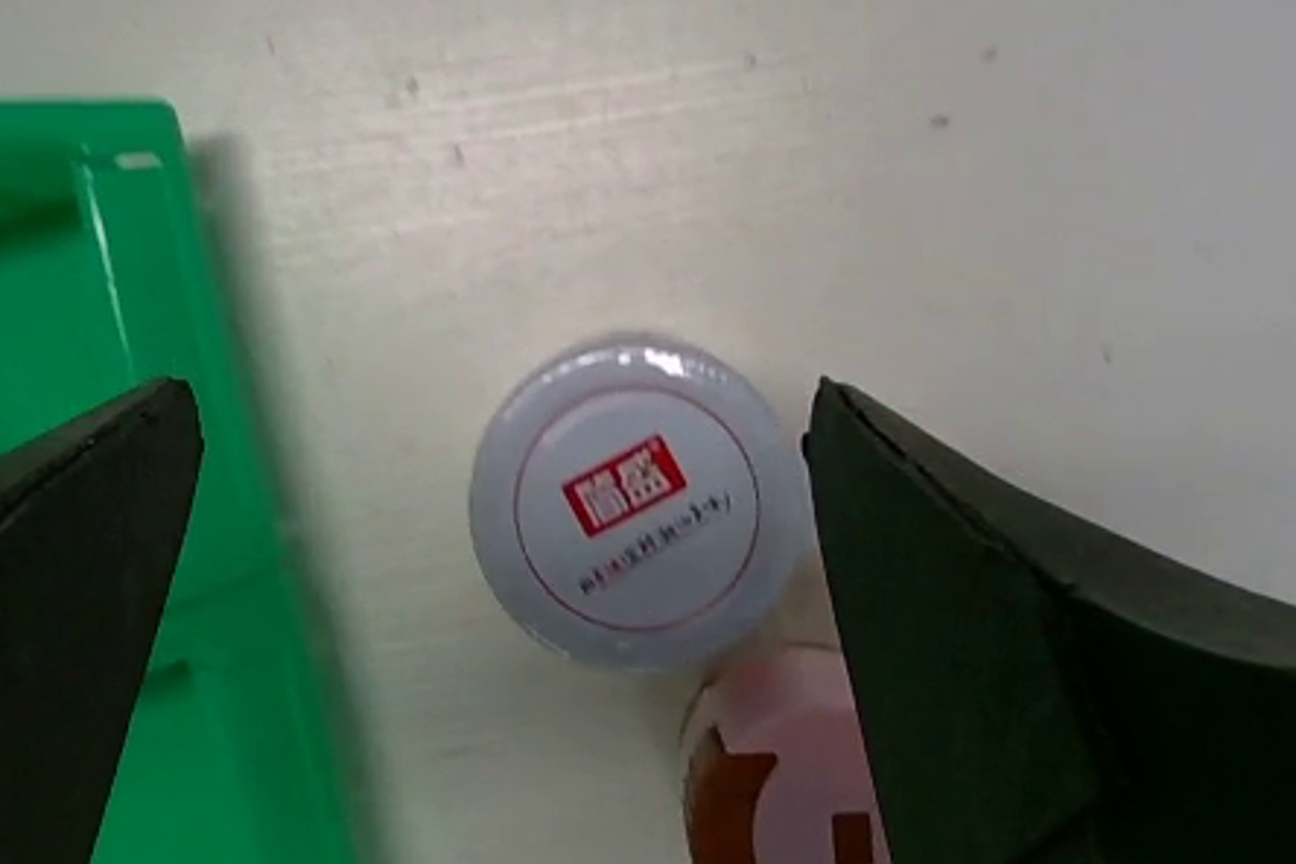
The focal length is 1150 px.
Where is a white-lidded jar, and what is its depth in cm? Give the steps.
Position in the image: (640, 500)
Edges: (521, 390), (756, 625)
Apparent span = sqrt((756 - 521)^2 + (625 - 390)^2) = 332 px
True span ≈ 6.1 cm
Distance from the camera = focal length * true span / apparent span = 1150 * 6.1 / 332 = 21.1 cm
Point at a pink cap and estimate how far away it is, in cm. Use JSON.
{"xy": [789, 836], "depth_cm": 19.3}
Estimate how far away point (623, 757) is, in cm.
30.0
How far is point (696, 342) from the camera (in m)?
0.302
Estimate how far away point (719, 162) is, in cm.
30.4
